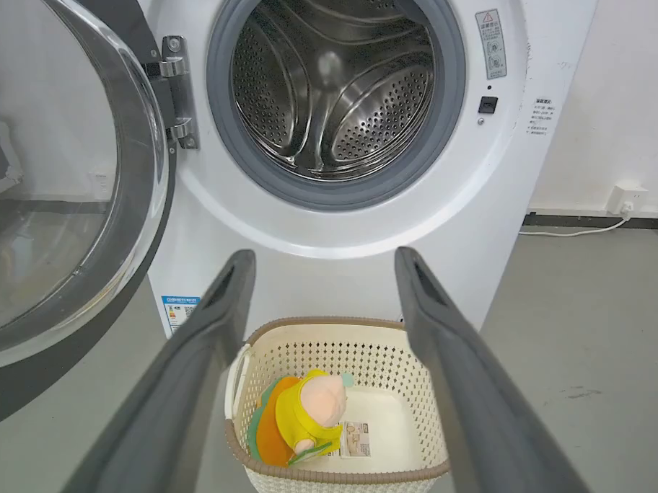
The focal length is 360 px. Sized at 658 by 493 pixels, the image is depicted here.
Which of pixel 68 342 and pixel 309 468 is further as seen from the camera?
pixel 309 468

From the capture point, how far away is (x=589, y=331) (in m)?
0.77

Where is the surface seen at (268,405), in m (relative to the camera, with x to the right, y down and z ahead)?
(-0.091, 0.235, 0.523)

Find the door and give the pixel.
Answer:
[5,182]

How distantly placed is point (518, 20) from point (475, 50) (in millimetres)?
55

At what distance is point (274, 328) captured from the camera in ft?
1.81

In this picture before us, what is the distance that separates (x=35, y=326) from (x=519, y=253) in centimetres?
109.8

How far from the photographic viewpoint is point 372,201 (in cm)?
53.9

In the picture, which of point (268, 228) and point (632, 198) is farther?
point (632, 198)

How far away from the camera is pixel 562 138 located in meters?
1.00

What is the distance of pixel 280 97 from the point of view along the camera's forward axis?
0.79m

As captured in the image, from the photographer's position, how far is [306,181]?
0.54m

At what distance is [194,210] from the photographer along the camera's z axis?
0.52 meters

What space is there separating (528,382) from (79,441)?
778mm

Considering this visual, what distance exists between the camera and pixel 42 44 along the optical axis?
0.845 feet

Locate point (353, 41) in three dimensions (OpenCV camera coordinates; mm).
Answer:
(49, -424, 710)

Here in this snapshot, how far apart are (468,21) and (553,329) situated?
678mm

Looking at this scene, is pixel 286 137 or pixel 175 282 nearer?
pixel 175 282
